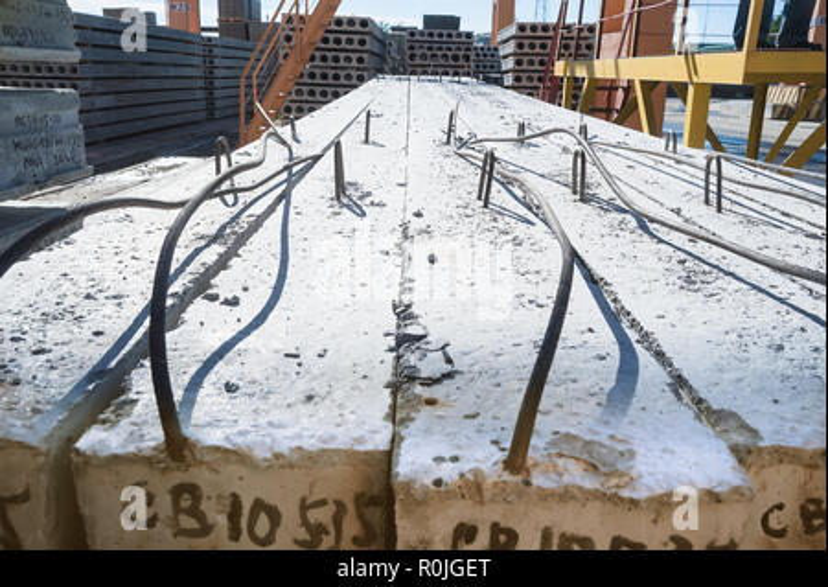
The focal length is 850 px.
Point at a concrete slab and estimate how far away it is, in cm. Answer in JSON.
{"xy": [490, 372], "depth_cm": 179.4}
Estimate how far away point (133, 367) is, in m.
1.801
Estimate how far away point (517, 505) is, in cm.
162.9
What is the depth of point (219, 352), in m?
1.826
